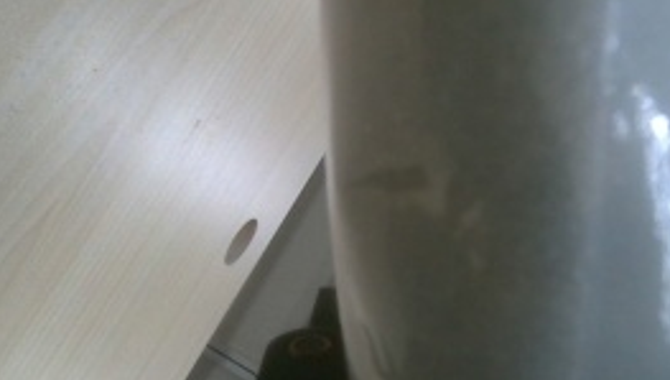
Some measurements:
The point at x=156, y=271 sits 40.9 cm from the camera.
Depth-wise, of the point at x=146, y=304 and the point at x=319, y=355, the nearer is the point at x=319, y=355.
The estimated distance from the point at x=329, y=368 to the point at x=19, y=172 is 21.3 cm.
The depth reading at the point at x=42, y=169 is 25.6 cm.
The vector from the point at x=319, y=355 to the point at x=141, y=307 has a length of 36.8 cm.
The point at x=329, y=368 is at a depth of 7.7 cm.
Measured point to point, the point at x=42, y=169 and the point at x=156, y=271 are 16.7 cm apart.
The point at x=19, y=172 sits 24.4 cm from the camera.
